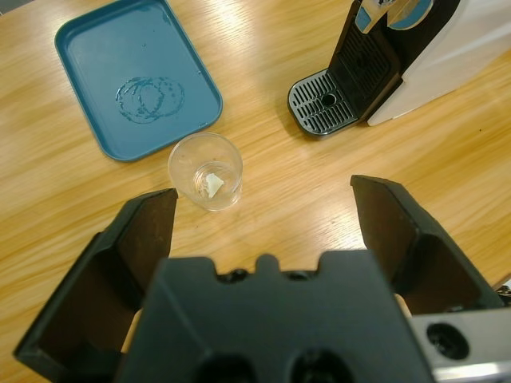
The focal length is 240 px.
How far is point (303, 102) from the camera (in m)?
0.315
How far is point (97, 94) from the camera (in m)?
0.323
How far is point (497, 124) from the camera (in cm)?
35.6
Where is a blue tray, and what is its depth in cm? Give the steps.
Position in the image: (136, 76)
Edges: (79, 101), (193, 48)
Span in pixels = sqrt((193 - 79)**2 + (101 - 48)**2) = 126 px
Physical span ~ 17.2 cm
Depth = focal length * physical span / span in pixels = 240 * 17.2 / 126 = 32.8 cm
